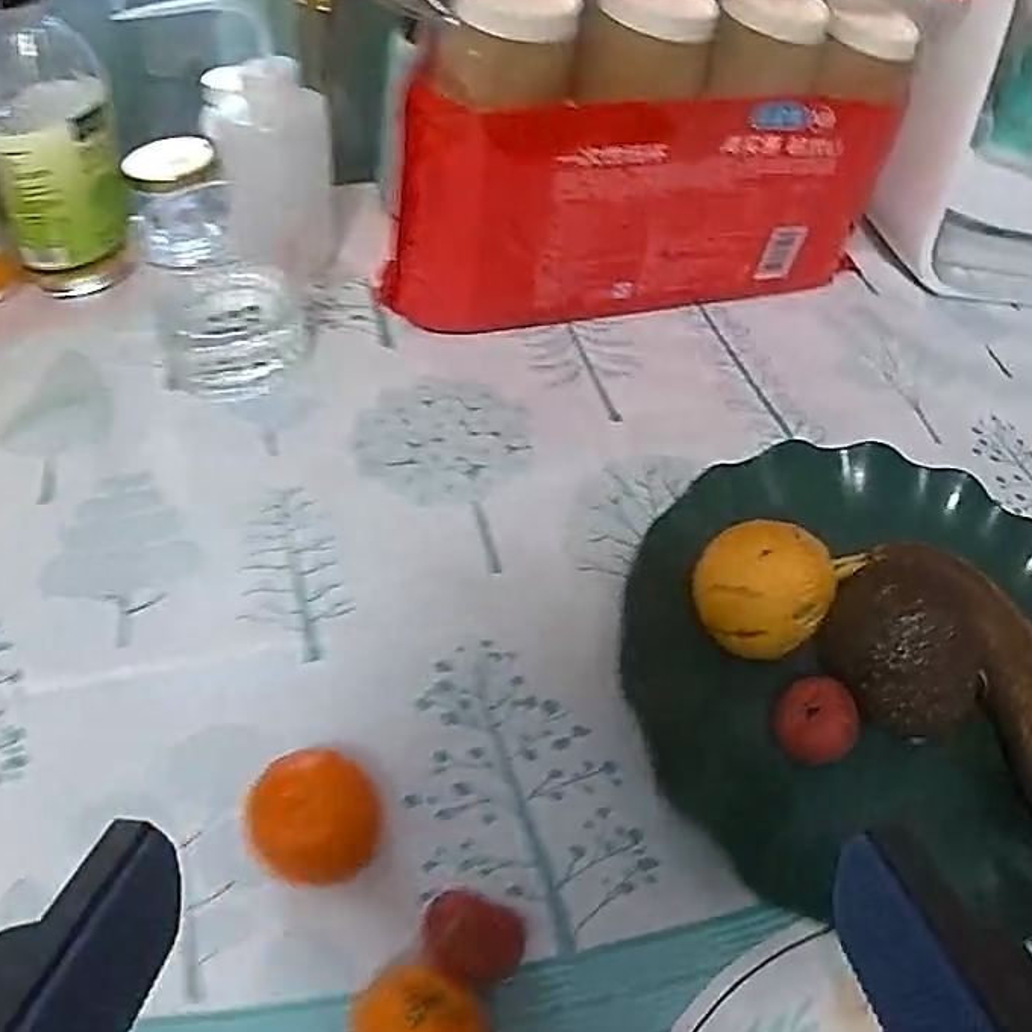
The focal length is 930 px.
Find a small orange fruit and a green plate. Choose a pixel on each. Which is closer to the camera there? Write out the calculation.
Small orange fruit: at (312, 814), depth ~ 28.9 cm
Green plate: at (775, 814), depth ~ 32.2 cm
Compare the depths: 28.9 < 32.2
Closer: small orange fruit
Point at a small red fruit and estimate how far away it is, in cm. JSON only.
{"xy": [472, 937], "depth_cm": 27.4}
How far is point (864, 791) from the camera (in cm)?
33.3
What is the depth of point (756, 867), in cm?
29.5
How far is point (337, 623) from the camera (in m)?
0.373
